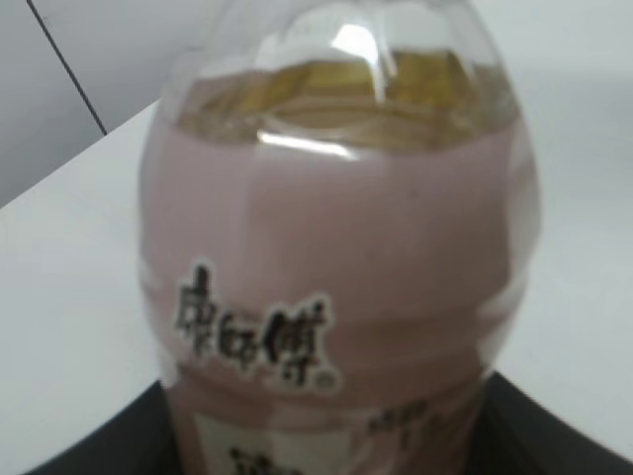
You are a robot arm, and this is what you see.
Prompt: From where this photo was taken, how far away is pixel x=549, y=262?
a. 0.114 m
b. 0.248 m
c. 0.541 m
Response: b. 0.248 m

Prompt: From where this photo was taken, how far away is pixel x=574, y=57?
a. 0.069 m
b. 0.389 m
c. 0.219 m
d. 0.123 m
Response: b. 0.389 m

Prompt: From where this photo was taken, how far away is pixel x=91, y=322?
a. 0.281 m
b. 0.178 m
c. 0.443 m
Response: a. 0.281 m

